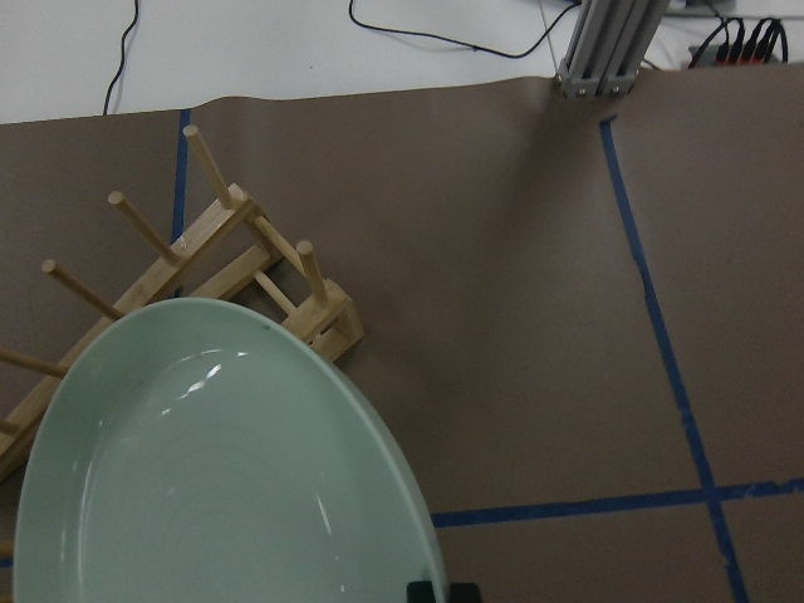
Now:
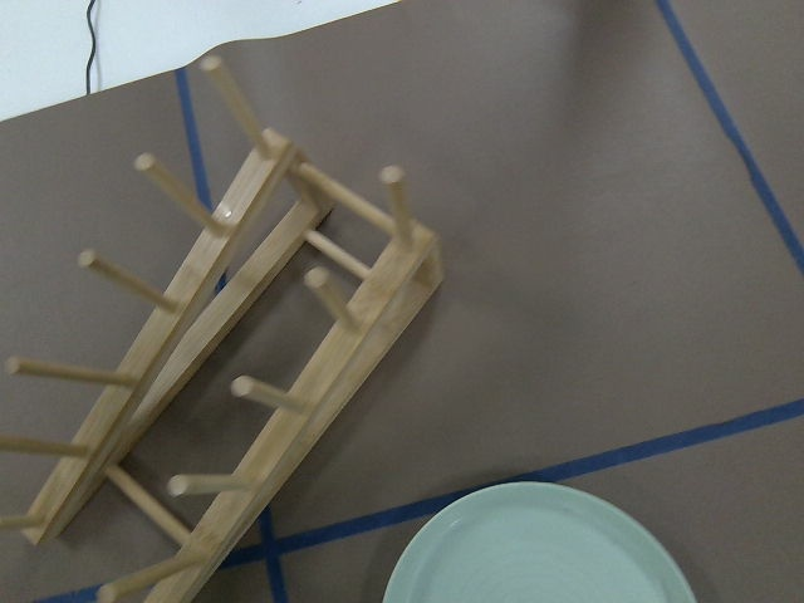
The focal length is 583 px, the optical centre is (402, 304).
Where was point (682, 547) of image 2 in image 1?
out of view
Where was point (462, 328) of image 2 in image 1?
[372, 381]
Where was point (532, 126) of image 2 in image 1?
[470, 217]
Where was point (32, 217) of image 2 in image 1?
[25, 213]
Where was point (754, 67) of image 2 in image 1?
[670, 203]
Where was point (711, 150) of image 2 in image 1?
[618, 267]
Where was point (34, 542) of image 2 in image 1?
out of view
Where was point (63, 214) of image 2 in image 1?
[53, 215]
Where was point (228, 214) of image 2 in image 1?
[184, 247]
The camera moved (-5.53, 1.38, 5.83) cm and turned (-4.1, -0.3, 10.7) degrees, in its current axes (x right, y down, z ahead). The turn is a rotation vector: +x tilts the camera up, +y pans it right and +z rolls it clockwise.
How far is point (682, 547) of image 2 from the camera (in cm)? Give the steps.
In image 1: out of view, so can't triangulate
Depth by eye ≈ 36.0 cm
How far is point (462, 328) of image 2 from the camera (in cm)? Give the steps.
In image 1: (372, 381)
Lens distortion: small
Without the rotation = (372, 381) rotated by (4.1, 0.3, -10.7) degrees = (386, 343)
Shift in x = 386 − 462 = -76 px
Pixels from centre = 386 − 402 = -16 px
Depth = (focal length × move right − pixels from centre × move ahead) ÷ shift = (583 × (-5.53) − (-16) × 5.83) ÷ (-76) = (-3223.99 − (-93.28)) ÷ (-76) = -3130.71 ÷ (-76) = 41.2 cm
